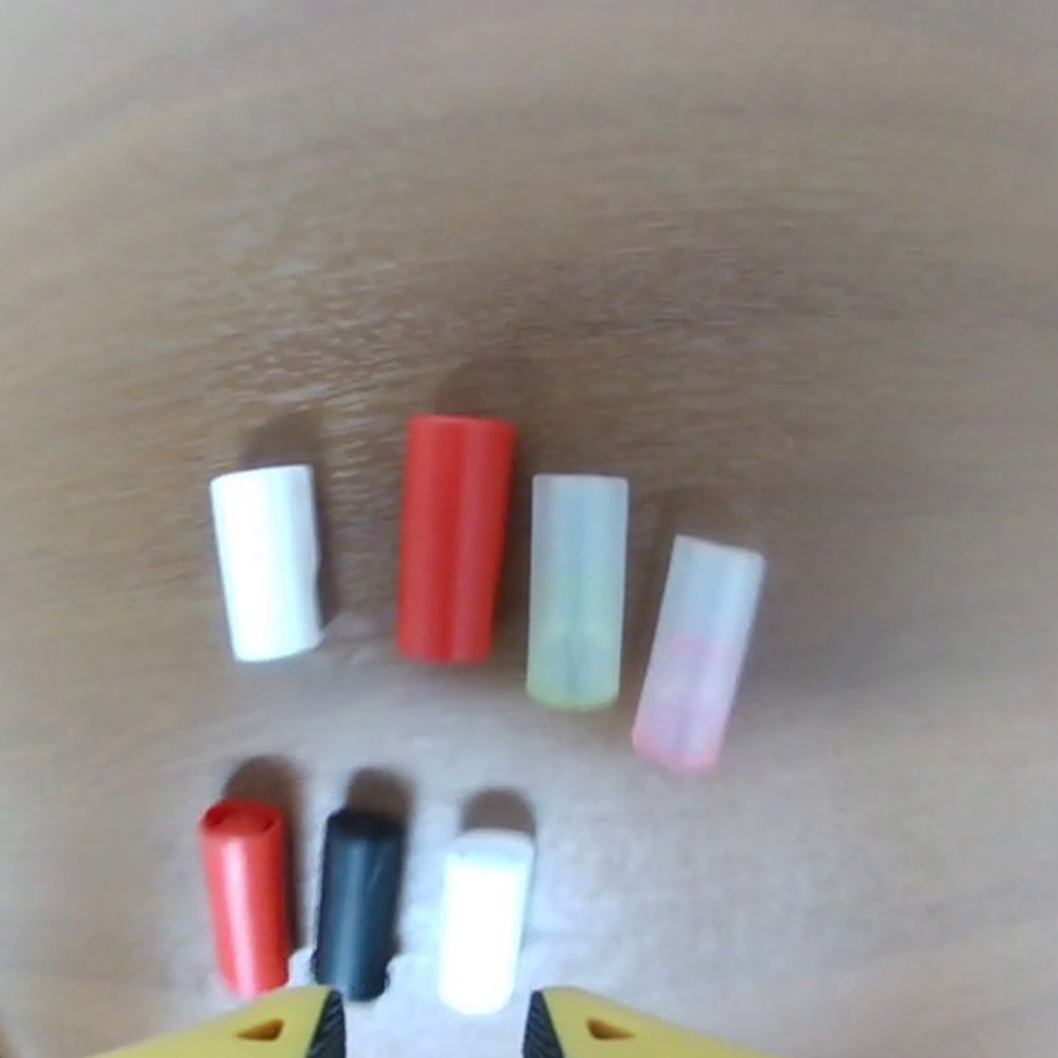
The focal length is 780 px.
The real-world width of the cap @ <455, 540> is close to 17 millimetres.
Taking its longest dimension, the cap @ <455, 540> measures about 40 millimetres.
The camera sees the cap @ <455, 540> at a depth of 123 millimetres.
